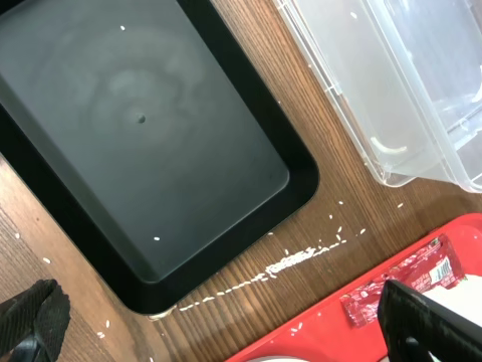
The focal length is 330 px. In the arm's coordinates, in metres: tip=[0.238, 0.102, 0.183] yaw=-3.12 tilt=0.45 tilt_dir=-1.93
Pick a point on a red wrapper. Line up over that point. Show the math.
Red wrapper: at (429, 269)
Going straight down, the gripper lands at: (183, 210)
Gap right in the image: about 0.251 m
Gap up in the image: about -0.064 m
Image right, in the arm's axes = (cos(yaw), sin(yaw)) = (cos(-3.12), sin(-3.12)) = (-1.000, -0.022)
Image up, in the arm's axes = (-sin(yaw), cos(yaw)) = (0.022, -1.000)
Move = gap right * image right + gap up * image up = 0.251 * (-1.000, -0.022) + (-0.064) * (0.022, -1.000) = (-0.252, 0.058) m
Goal = tip + move = (0.238, 0.102) + (-0.252, 0.058) = (-0.014, 0.160) m
Length of the move = sqrt((-0.252)^2 + 0.058^2) = 0.259 m
Lined up before the move (within 0.02 m)? 0.259 >= 0.02, so no
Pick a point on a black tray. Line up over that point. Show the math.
Black tray: at (112, 92)
Going straight down, the gripper lands at: (183, 210)
Gap right in the image: about -0.059 m
Gap up in the image: about 0.101 m
Image right, in the arm's axes = (cos(yaw), sin(yaw)) = (cos(-3.12), sin(-3.12)) = (-1.000, -0.022)
Image up, in the arm's axes = (-sin(yaw), cos(yaw)) = (0.022, -1.000)
Move = gap right * image right + gap up * image up = -0.059 * (-1.000, -0.022) + 0.101 * (0.022, -1.000) = (0.061, -0.100) m
Goal = tip + move = (0.238, 0.102) + (0.061, -0.100) = (0.299, 0.002) m
Length of the move = sqrt(0.061^2 + (-0.100)^2) = 0.117 m
Lined up before the move (within 0.02 m)? 0.117 >= 0.02, so no
